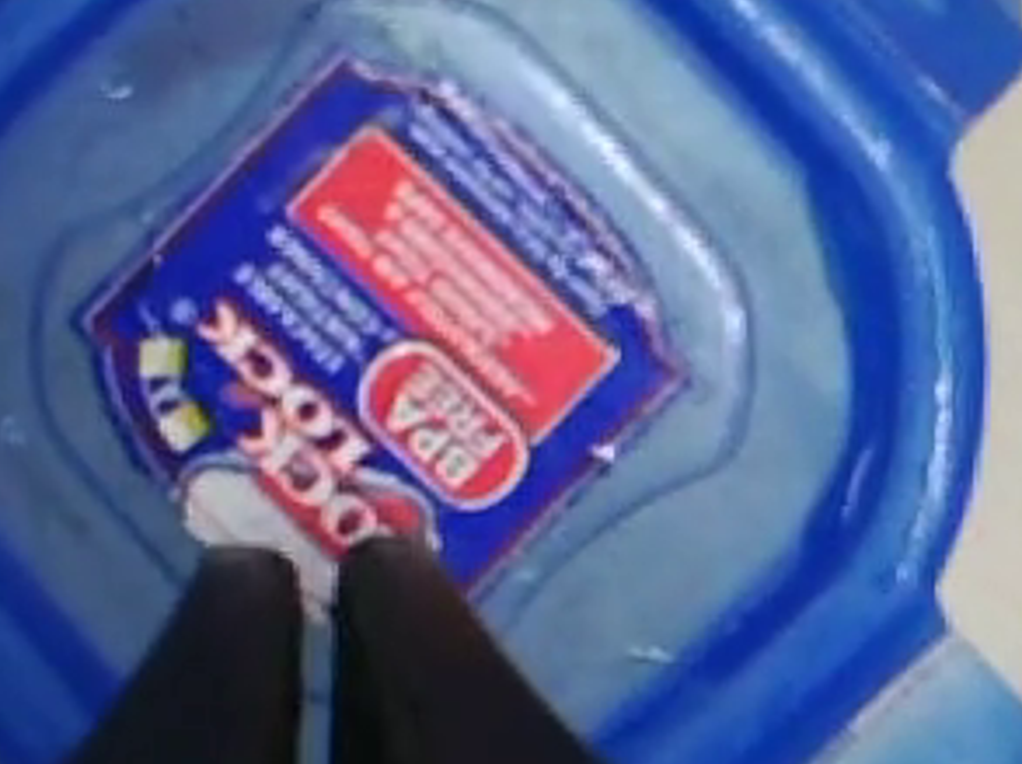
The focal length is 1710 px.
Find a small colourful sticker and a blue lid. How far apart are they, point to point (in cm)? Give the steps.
Small colourful sticker: pixel (385, 336), depth ≈ 13.4 cm
Blue lid: pixel (430, 155), depth ≈ 13.8 cm
Gap in the image plane ≈ 1.5 cm
Depth gap = 13.8 - 13.4 = 0.4 cm
Straight-line distance = √(gap in the image plane² + depth gap²) = √(1.5² + 0.4²) = 1.6 cm
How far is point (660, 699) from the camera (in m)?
0.13
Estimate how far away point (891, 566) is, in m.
0.13
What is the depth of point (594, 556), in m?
0.13
